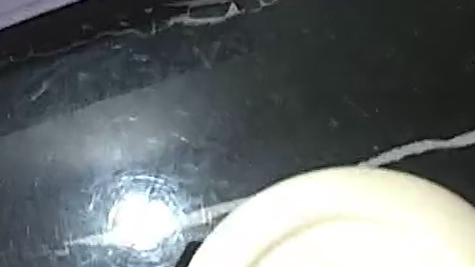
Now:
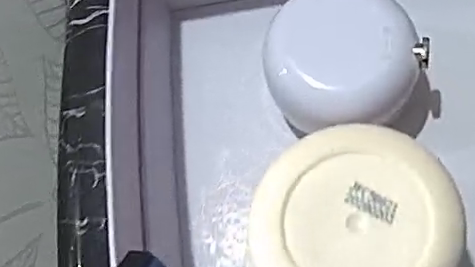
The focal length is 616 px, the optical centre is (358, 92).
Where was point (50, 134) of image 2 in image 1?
out of view
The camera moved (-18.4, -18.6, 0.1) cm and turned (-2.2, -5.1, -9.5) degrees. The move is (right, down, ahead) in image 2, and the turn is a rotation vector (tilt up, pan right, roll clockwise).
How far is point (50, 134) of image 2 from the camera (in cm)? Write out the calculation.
Match in image 1: out of view, so can't triangulate
Estimated depth ≈ 51.8 cm
